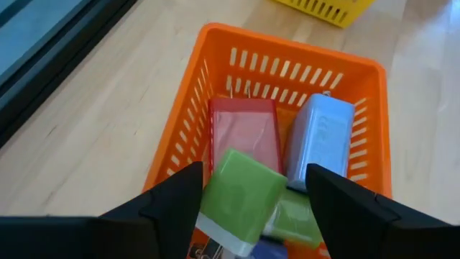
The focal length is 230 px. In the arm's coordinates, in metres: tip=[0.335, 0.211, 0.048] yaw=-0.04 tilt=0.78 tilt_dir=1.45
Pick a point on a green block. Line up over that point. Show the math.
Green block: pixel (237, 193)
Going straight down, the gripper lands at: (253, 172)
Error right in the picture ~ -0.008 m
Error up in the picture ~ -0.010 m
Picture right, in the arm's axes = (cos(yaw), sin(yaw)) = (cos(-0.04), sin(-0.04)) = (0.999, -0.040)
Picture up, in the arm's axes = (-sin(yaw), cos(yaw)) = (0.040, 0.999)
Move = error right * picture right + error up * picture up = -0.008 * (0.999, -0.040) + (-0.010) * (0.040, 0.999) = (-0.008, -0.010) m
New position = tip + move = (0.335, 0.211) + (-0.008, -0.010) = (0.327, 0.201) m
Length of the move = sqrt((-0.008)**2 + (-0.010)**2) = 0.013 m
Lined up before moving (within 0.02 m)? 0.013 < 0.02, so yes
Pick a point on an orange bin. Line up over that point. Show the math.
Orange bin: pixel (180, 114)
Going straight down, the gripper lands at: (253, 172)
Error right in the picture ~ -0.037 m
Error up in the picture ~ 0.030 m
Picture right, in the arm's axes = (cos(yaw), sin(yaw)) = (cos(-0.04), sin(-0.04)) = (0.999, -0.040)
Picture up, in the arm's axes = (-sin(yaw), cos(yaw)) = (0.040, 0.999)
Move = error right * picture right + error up * picture up = -0.037 * (0.999, -0.040) + 0.030 * (0.040, 0.999) = (-0.036, 0.031) m
New position = tip + move = (0.335, 0.211) + (-0.036, 0.031) = (0.299, 0.242) m
Length of the move = sqrt((-0.036)**2 + 0.031**2) = 0.048 m
Lined up before moving (within 0.02 m)? 0.048 >= 0.02, so no
